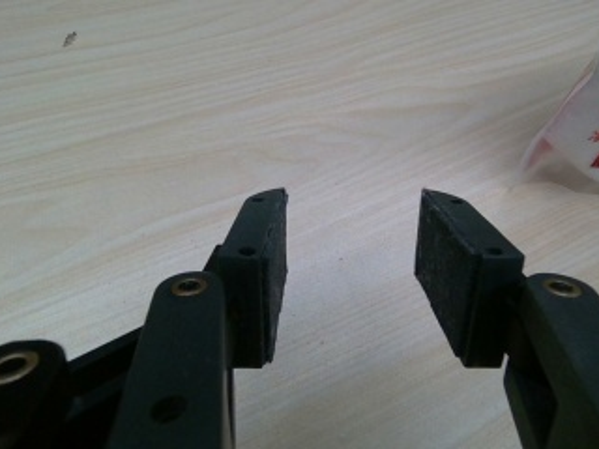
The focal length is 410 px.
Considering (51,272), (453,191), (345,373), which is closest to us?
(345,373)

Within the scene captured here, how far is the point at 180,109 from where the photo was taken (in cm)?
21.5

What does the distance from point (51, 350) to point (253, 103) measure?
176mm

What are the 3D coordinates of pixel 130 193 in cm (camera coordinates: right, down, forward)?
(-7.4, -1.4, 18.4)

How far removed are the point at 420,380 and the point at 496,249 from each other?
0.253 feet

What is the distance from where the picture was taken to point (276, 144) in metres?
0.201

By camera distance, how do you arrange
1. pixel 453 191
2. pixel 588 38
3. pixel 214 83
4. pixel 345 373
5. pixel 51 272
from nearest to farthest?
pixel 345 373
pixel 51 272
pixel 453 191
pixel 214 83
pixel 588 38

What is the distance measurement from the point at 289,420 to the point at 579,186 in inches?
6.51

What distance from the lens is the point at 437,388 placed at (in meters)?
0.136

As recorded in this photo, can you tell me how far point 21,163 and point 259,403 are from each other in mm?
155

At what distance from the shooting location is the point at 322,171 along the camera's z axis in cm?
19.2

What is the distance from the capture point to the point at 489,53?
24.7 centimetres

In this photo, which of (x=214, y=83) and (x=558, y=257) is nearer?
(x=558, y=257)

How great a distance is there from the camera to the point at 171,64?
0.776 ft

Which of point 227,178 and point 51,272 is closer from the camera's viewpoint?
point 51,272

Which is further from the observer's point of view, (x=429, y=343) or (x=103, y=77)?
(x=103, y=77)

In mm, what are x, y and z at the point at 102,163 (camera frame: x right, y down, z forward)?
(-91, -28, 194)

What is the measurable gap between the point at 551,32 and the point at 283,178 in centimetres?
22.0

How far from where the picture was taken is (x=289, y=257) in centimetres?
16.6

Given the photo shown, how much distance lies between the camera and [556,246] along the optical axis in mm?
168

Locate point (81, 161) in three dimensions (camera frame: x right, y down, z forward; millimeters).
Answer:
(-101, -29, 195)

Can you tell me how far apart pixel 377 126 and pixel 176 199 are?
10.6 centimetres

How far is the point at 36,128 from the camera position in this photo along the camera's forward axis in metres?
0.207
